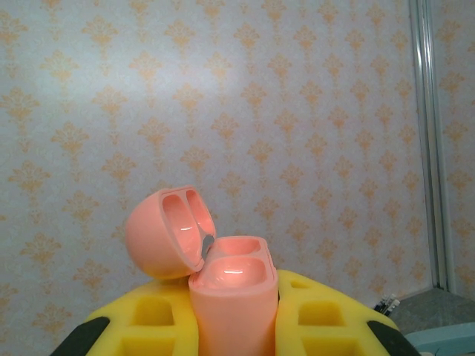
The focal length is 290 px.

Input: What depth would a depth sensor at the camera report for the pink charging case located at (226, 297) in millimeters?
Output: About 65mm.
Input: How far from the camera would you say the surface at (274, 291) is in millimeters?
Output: The surface at (274, 291) sits about 70mm away.
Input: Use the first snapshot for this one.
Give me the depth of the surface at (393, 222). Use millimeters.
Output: Roughly 758mm.
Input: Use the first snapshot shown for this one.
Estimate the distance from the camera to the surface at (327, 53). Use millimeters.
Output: Maybe 683mm.
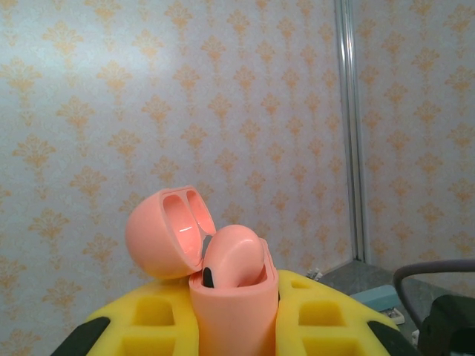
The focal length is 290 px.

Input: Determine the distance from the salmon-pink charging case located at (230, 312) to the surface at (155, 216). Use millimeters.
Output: About 25mm, straight-line.
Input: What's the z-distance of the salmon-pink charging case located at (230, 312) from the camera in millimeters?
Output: Somewhere near 60mm.
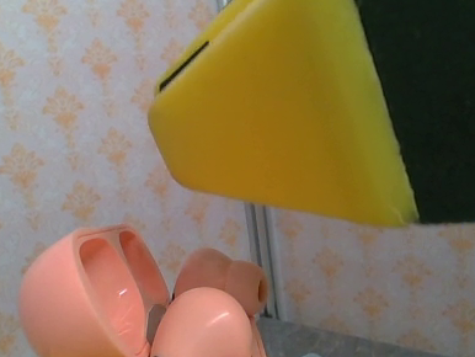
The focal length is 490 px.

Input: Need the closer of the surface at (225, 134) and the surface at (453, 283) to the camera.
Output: The surface at (225, 134).
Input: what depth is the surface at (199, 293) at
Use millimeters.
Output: Close to 73mm.
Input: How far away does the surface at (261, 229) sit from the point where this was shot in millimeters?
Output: That's 885mm.
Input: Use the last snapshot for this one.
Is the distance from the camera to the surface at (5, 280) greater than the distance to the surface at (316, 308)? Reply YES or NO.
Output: NO.
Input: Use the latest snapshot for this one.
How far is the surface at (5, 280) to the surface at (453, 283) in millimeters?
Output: It's about 611mm.
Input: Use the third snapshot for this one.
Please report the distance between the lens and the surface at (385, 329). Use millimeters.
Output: It's roughly 795mm from the lens.
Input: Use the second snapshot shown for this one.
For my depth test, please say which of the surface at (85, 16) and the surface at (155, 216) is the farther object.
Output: Probably the surface at (85, 16).
